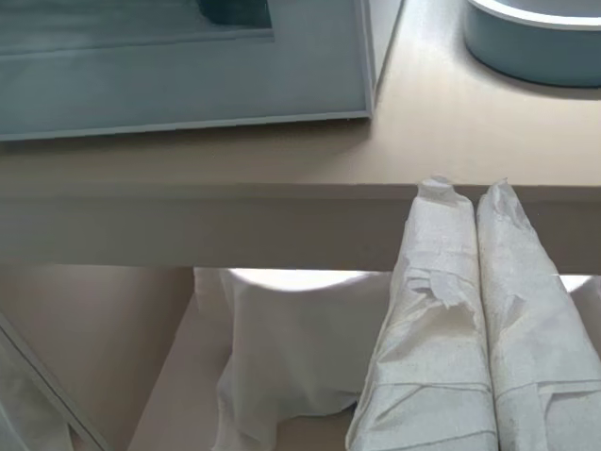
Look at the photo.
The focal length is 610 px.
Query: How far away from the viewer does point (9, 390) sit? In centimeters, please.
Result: 88.3 centimeters
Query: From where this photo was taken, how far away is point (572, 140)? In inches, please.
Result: 17.3 inches
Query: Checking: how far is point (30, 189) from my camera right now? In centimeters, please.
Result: 50.5 centimeters
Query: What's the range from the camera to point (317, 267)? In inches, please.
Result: 20.5 inches
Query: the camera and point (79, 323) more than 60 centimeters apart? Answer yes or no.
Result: Yes
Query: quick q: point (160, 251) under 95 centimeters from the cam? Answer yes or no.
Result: Yes
